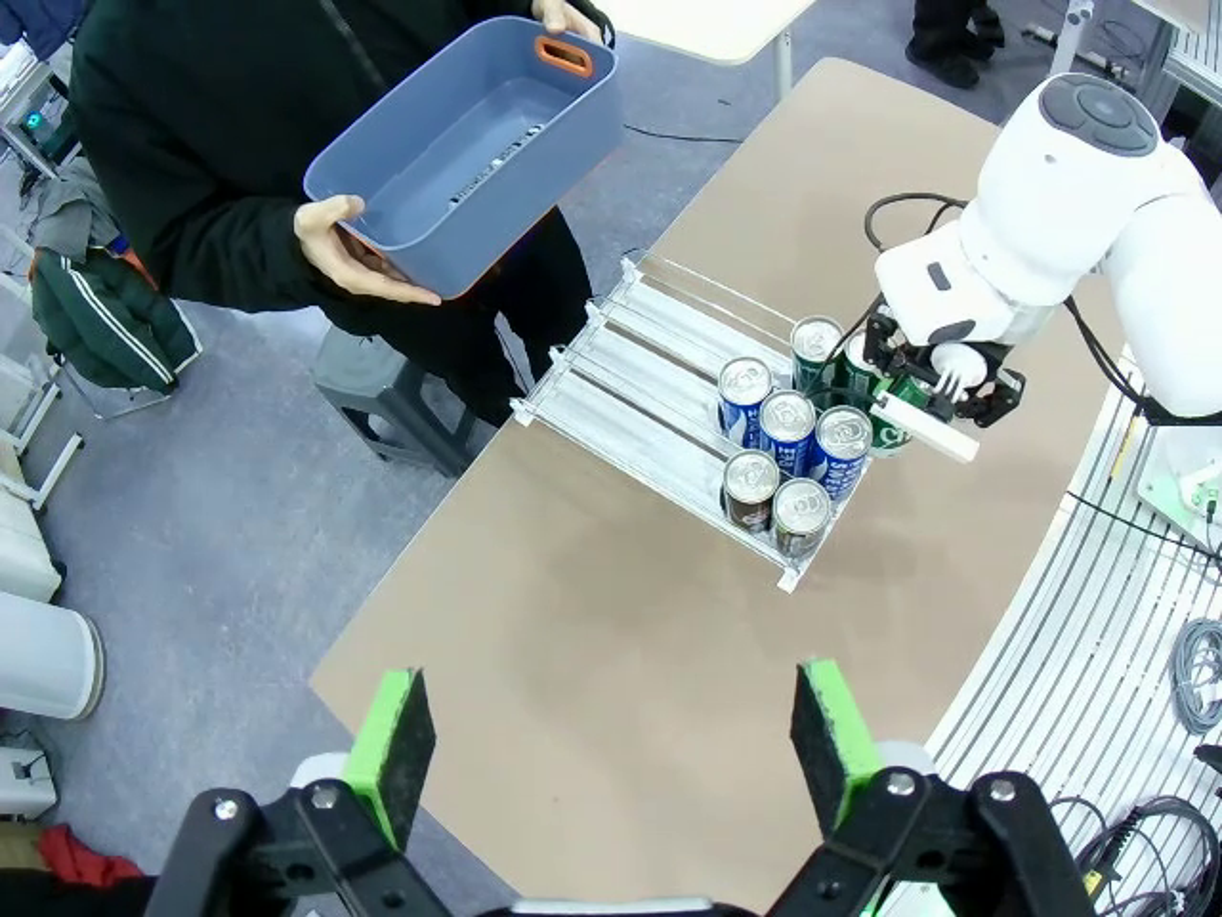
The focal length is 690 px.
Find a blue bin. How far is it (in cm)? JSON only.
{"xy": [472, 148], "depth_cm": 65.2}
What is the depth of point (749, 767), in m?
0.640
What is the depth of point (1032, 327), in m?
0.390
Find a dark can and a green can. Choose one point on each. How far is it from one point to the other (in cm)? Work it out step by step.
Dark can: pixel (753, 476), depth ≈ 61.2 cm
Green can: pixel (816, 335), depth ≈ 62.6 cm
Offset across the image ≈ 15.0 cm
Depth offset = 62.6 - 61.2 = 1.4 cm
Distance = √(offset across the image² + depth offset²) = √(15.0² + 1.4²) = 15.1 cm
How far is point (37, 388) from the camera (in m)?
2.296
